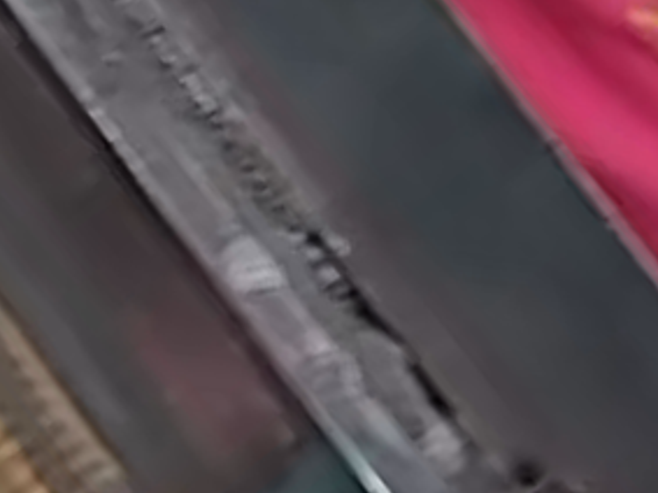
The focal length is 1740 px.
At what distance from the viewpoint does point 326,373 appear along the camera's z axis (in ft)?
0.758

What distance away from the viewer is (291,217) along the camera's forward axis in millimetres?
235

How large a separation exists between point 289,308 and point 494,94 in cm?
5.5

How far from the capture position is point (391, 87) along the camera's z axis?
267 millimetres

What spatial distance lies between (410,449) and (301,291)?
2.5cm

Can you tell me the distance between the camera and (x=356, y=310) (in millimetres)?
233

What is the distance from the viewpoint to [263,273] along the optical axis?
232 millimetres

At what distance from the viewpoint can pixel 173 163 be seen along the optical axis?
0.234 metres

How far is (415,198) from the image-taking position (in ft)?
0.859

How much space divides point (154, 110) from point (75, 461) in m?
0.052

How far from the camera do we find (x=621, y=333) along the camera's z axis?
266mm

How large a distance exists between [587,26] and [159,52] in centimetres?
13.7

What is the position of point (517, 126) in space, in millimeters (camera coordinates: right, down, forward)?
(28, -18, 266)

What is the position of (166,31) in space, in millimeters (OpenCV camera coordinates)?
(-22, -30, 237)

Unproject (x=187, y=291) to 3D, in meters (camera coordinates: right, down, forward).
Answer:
(-0.021, 0.007, 0.254)

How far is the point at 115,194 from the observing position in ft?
0.835
